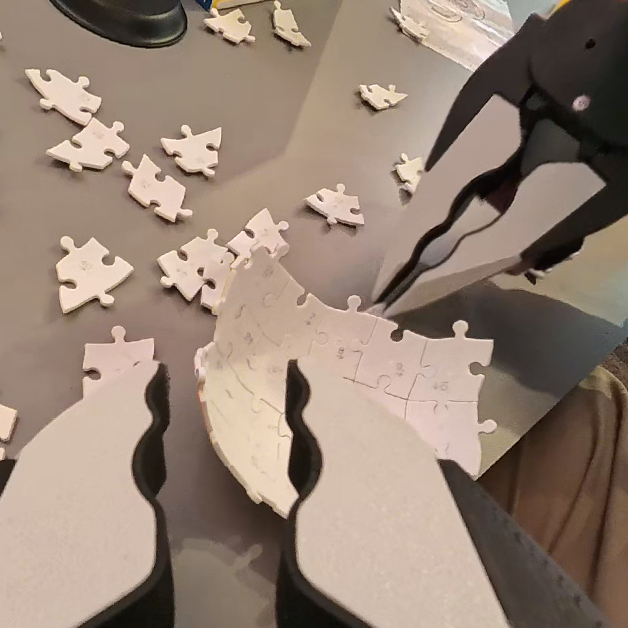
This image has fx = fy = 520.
> What's the range from the camera to the point at [498, 410], in cm? Leave out the unit.
29.4
> Tell me: the point at [406, 519] or the point at [268, 559], which is nearer the camera?
point at [406, 519]
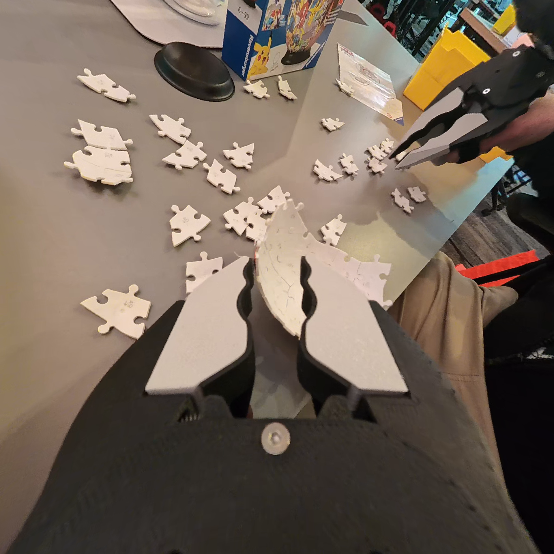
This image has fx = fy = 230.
> What's the range from the camera to the point at [361, 22], in cm? Leave out the unit.
65.9
> Tell me: the point at [440, 212] or the point at [403, 375], which is nearer the camera?
point at [403, 375]
